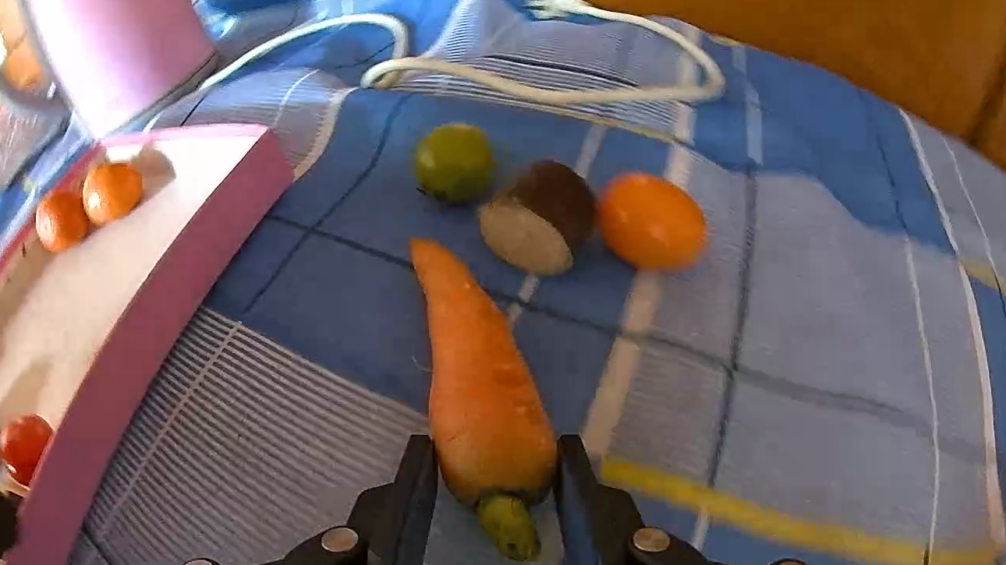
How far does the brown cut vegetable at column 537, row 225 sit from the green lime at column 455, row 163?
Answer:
51 millimeters
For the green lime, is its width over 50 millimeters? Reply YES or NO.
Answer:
NO
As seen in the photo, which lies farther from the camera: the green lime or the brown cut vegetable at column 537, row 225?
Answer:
the green lime
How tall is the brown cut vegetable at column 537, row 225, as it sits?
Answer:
30 millimeters
